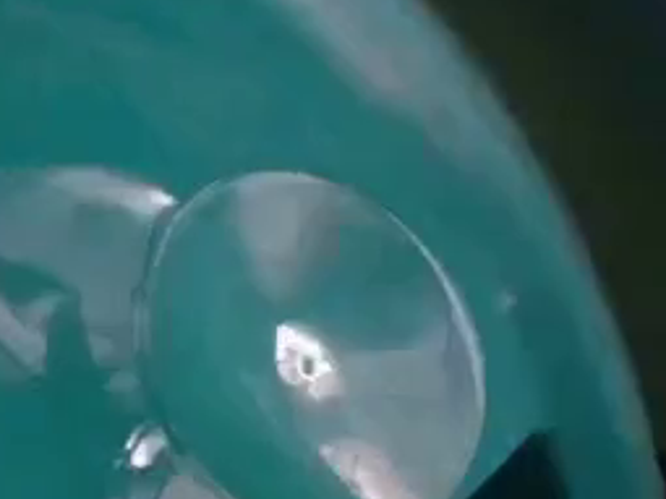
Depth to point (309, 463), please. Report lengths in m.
0.14
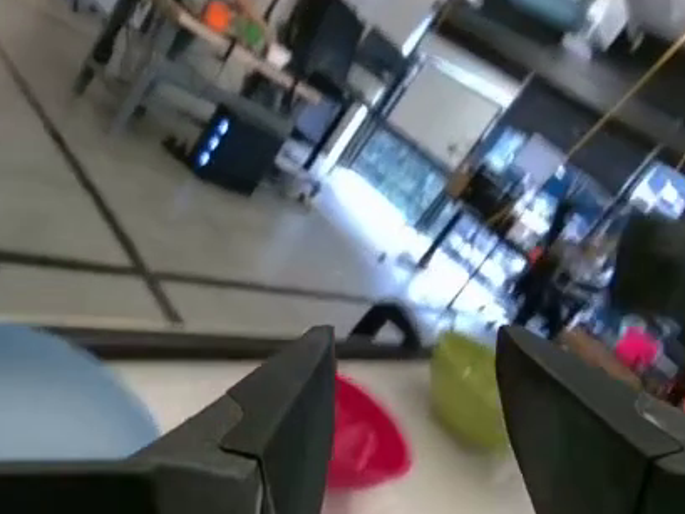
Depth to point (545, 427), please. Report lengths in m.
0.08
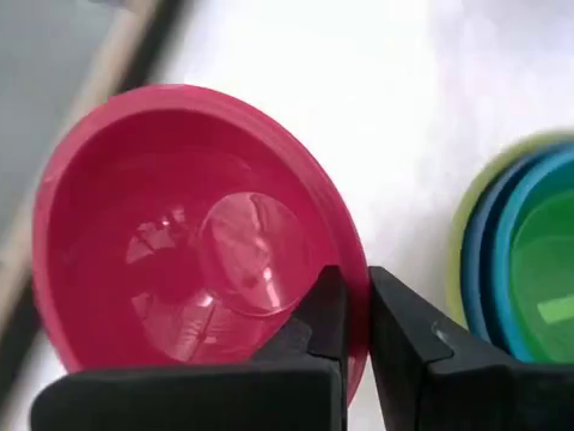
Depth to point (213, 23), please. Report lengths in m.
0.31
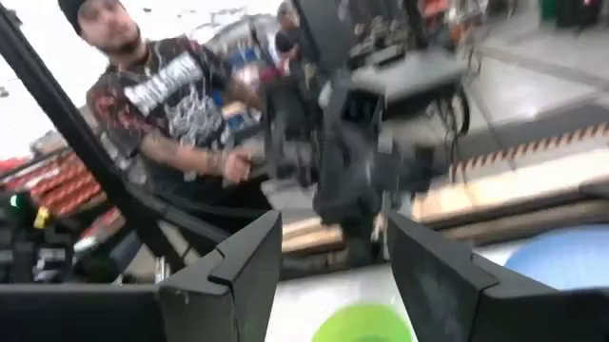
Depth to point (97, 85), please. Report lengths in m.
0.78
